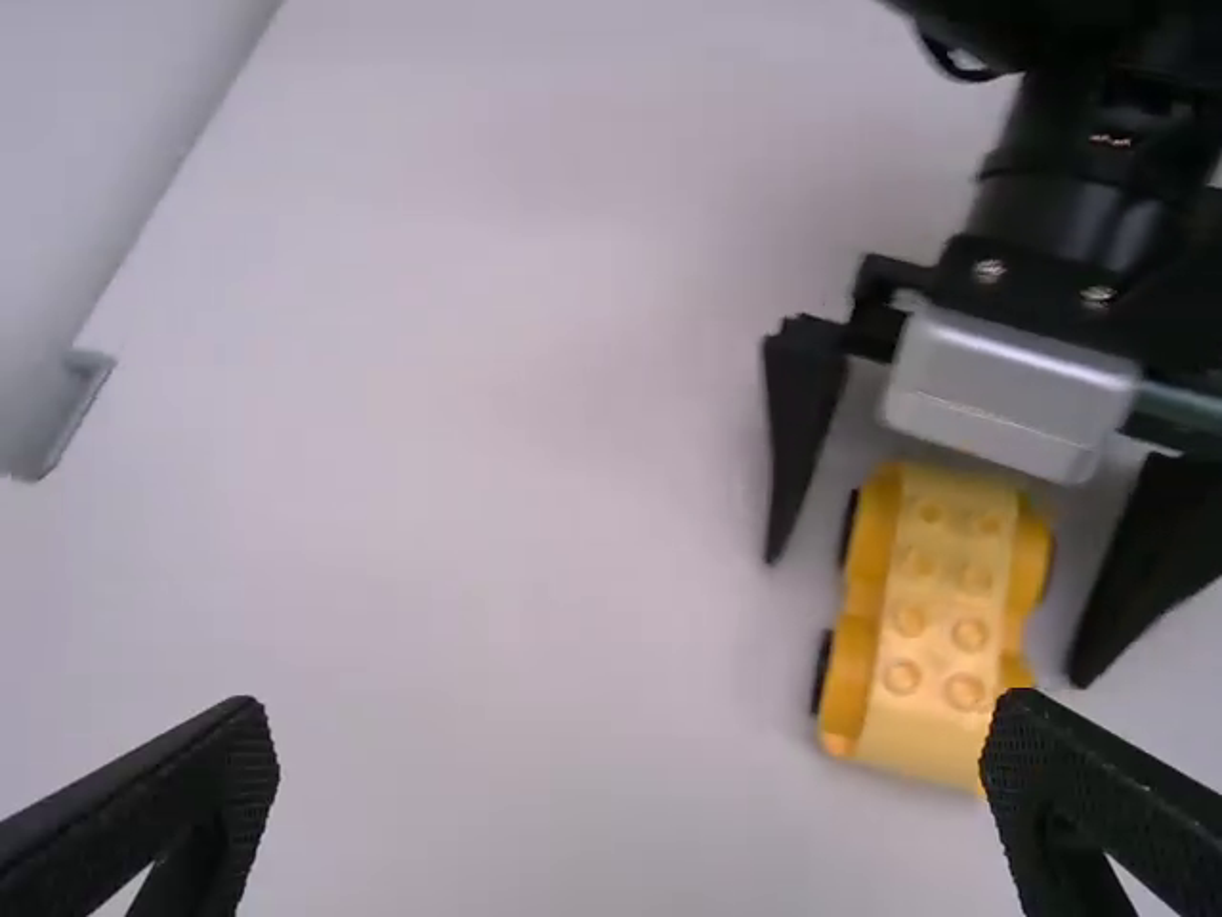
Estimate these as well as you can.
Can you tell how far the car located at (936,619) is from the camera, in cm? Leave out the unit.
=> 20.7
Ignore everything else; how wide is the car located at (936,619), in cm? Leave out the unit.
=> 5.3
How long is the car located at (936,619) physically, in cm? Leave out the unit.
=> 9.1
